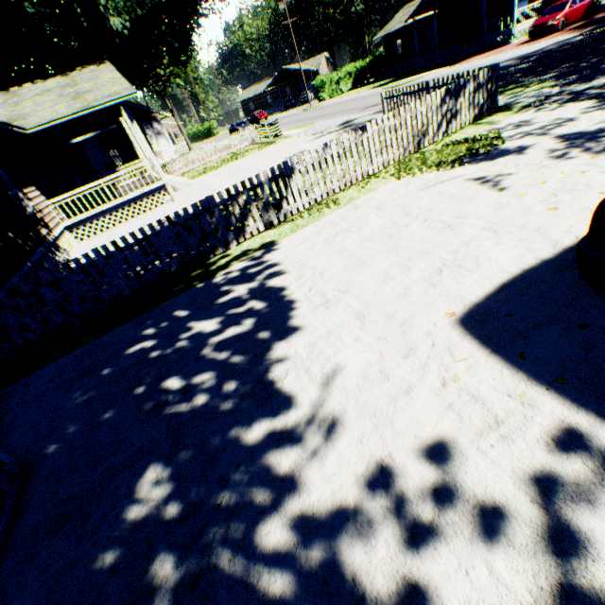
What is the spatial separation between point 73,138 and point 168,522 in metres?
24.8

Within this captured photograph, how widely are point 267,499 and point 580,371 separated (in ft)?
9.15

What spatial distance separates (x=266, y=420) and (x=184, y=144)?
81.0 m

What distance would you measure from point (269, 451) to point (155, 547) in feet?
3.70

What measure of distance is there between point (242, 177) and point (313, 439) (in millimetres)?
14548

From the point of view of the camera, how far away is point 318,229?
664 centimetres

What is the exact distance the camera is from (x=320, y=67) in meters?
64.0

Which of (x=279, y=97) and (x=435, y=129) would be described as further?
(x=279, y=97)

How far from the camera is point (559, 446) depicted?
84.0 inches

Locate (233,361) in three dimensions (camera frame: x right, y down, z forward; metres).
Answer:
(-0.92, 0.78, 3.98)

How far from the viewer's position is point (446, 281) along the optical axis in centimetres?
392

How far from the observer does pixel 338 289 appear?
454 cm

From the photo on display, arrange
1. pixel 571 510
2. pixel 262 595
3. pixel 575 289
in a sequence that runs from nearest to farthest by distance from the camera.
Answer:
pixel 571 510 < pixel 262 595 < pixel 575 289

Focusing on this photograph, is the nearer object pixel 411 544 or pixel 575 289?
pixel 411 544

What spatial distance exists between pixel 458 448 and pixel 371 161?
7.76m

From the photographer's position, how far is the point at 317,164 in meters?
7.51

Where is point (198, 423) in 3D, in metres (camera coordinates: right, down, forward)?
(-1.15, 1.33, 3.34)

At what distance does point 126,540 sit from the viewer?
2564 millimetres

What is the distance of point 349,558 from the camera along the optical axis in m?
2.01

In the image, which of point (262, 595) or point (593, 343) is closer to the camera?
point (262, 595)

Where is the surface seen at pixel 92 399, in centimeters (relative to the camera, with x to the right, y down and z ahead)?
(-298, 138, 429)

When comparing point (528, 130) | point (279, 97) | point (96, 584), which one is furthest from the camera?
point (279, 97)

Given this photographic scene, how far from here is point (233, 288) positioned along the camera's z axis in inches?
223
